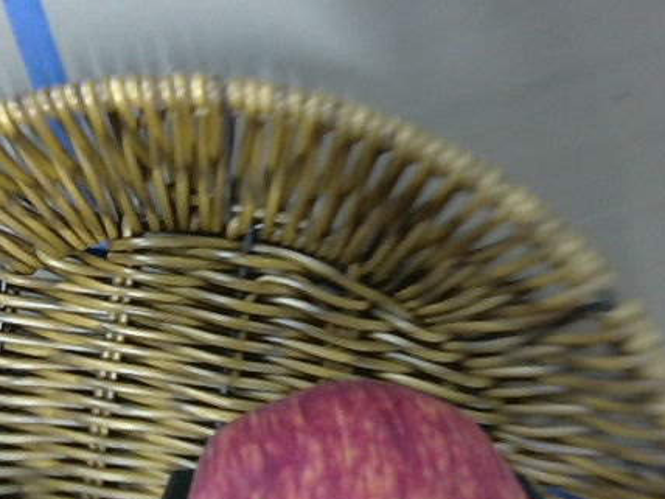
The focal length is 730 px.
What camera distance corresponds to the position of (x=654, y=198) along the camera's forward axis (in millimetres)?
200

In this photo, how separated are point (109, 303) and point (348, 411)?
0.101 meters

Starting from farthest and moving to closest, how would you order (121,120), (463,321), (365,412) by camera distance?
(463,321), (121,120), (365,412)

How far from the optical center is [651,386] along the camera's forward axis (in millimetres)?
166

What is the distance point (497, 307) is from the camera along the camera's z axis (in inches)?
7.25

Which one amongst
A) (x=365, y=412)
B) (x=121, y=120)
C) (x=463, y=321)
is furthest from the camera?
(x=463, y=321)

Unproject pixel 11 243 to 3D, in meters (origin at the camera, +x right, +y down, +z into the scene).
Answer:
(-0.085, -0.002, 0.188)

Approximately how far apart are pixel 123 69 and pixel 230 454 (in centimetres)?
11.9

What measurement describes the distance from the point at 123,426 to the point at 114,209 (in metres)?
0.065

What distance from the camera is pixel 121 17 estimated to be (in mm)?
193

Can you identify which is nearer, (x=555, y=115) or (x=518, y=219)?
(x=518, y=219)

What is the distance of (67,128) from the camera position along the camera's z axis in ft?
0.532

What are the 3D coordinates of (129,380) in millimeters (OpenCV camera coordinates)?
(-59, 38, 206)

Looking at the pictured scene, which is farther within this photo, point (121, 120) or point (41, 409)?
point (41, 409)

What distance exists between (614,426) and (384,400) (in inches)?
3.26

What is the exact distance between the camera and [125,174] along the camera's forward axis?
0.579 feet

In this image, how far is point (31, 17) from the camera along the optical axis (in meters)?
0.193

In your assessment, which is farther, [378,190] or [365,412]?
[378,190]

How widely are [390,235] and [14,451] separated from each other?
128mm

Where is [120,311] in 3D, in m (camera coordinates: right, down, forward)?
(-0.059, 0.017, 0.199)

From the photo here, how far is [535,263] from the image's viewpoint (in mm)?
169

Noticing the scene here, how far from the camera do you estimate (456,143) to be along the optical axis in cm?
19.7

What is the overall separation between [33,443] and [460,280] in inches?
5.23
